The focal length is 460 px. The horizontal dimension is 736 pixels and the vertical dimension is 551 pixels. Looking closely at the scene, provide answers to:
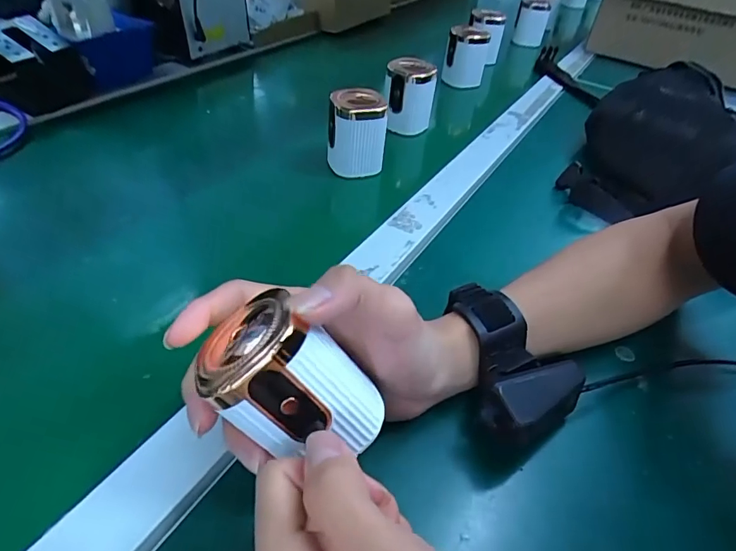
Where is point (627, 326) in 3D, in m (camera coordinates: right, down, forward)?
(0.180, 0.035, 0.321)

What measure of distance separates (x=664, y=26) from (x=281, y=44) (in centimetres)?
67.6

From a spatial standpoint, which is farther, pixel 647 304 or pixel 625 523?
pixel 647 304

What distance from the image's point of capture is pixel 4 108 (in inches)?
20.21

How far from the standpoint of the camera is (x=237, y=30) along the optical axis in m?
0.696

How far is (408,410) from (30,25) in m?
0.579

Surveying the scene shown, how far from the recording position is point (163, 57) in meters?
0.673

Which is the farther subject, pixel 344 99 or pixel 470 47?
pixel 470 47

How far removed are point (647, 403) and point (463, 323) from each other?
14.2 cm

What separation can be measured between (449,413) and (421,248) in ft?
0.519

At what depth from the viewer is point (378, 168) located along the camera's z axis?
48.7cm

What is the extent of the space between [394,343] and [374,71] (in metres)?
0.786

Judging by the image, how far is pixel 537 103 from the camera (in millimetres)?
660

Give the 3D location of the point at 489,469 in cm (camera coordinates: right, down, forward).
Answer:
(7.0, 11.2, 26.7)

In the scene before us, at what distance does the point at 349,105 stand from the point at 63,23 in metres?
0.396

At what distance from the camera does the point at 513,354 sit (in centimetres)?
27.8

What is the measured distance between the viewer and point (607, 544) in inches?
9.52

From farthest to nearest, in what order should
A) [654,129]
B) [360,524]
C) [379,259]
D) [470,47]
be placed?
1. [470,47]
2. [654,129]
3. [379,259]
4. [360,524]

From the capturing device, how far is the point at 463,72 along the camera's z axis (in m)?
0.688

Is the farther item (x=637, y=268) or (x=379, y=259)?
(x=379, y=259)

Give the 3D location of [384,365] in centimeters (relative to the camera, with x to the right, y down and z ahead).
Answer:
(0.8, 4.5, 23.1)

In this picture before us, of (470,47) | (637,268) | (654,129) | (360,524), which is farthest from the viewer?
(470,47)

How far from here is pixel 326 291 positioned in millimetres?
195
